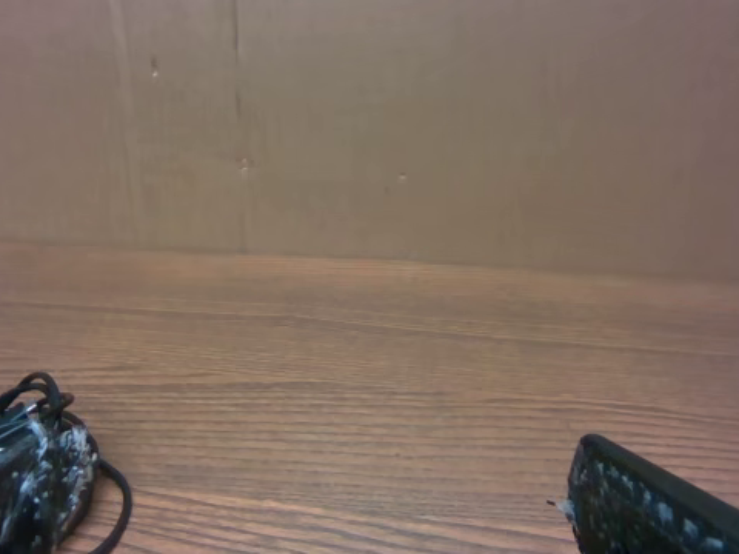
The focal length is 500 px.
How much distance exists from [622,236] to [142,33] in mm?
599

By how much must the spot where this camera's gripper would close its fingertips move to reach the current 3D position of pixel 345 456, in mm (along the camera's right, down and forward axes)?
(-9, 86, 240)

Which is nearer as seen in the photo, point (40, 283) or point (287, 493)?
point (287, 493)

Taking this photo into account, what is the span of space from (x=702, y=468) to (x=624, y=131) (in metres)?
0.361

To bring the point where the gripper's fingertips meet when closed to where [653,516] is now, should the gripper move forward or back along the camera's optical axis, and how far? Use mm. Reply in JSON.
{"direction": "back", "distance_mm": 19}

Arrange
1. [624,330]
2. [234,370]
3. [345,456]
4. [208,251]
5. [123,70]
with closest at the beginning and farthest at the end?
[345,456] → [234,370] → [624,330] → [123,70] → [208,251]

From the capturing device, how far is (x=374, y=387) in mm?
404

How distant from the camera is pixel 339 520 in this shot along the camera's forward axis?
289 mm

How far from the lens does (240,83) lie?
55.3 centimetres

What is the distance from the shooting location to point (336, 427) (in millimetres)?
359

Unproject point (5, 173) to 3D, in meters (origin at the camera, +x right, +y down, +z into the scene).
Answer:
(-0.473, -0.135, 0.608)

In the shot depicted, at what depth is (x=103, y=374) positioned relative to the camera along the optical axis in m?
0.396

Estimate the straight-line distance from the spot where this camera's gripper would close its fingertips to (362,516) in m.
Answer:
0.226

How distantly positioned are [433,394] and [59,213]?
0.545 metres

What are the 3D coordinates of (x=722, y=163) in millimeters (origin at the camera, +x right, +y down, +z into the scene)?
(384, -123, 572)

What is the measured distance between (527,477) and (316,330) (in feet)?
0.745

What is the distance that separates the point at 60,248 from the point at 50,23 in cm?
27.0

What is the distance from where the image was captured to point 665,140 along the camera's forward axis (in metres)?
0.564

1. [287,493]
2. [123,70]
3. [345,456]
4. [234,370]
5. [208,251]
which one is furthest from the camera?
[208,251]

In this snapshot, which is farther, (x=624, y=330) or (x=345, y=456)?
(x=624, y=330)

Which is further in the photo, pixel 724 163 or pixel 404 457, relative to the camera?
pixel 724 163

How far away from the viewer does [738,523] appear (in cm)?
6.6

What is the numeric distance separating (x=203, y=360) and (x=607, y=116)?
1.594 ft

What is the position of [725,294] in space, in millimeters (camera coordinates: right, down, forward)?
(395, 20, 584)

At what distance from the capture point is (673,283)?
604mm

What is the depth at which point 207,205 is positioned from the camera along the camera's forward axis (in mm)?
616

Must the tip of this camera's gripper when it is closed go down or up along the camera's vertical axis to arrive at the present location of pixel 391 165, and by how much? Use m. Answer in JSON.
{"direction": "up", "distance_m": 0.165}
